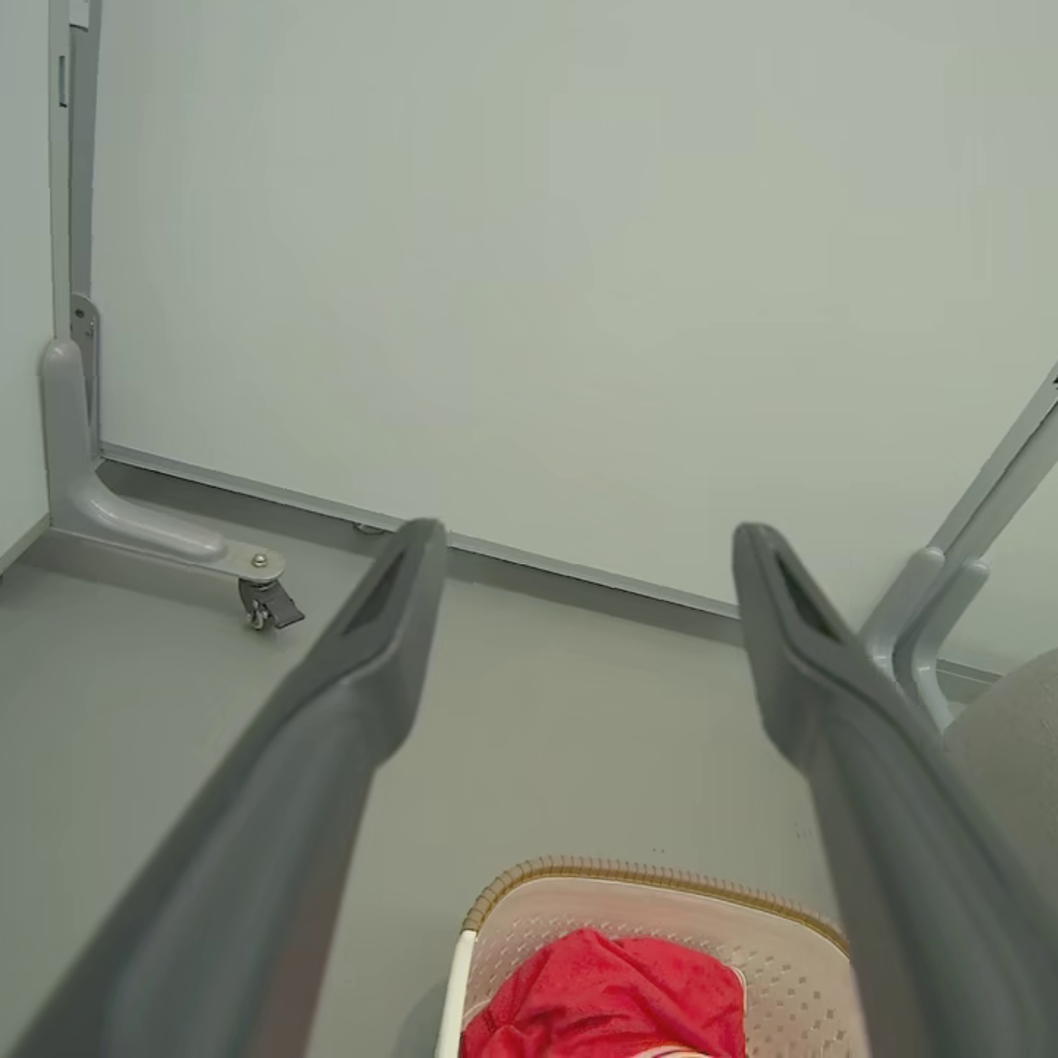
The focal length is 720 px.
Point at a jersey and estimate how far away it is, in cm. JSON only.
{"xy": [613, 992], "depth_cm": 44.6}
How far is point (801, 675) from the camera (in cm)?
8.3
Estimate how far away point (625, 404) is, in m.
0.759
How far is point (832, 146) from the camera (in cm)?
63.1
